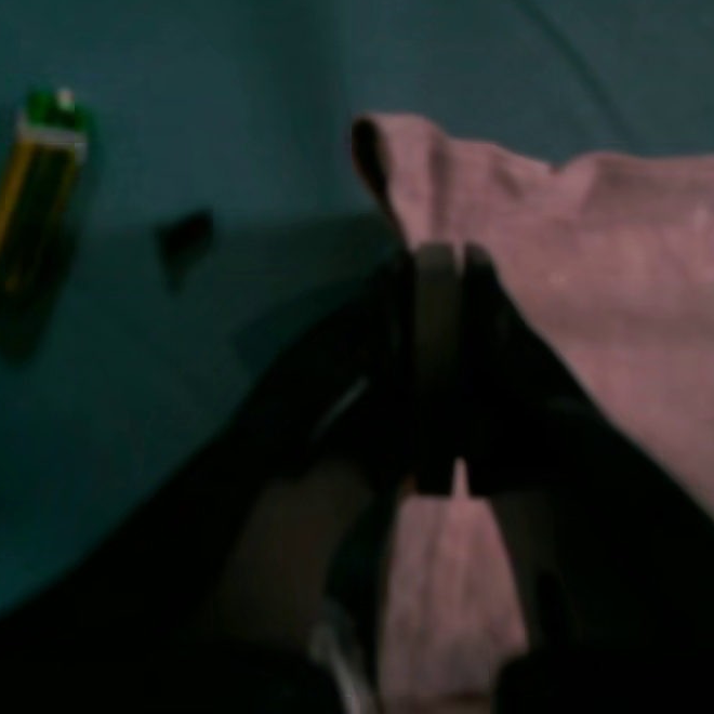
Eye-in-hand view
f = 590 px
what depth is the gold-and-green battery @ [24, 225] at Close to 15.0 cm.
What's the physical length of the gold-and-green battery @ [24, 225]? It's 5.5 cm long.
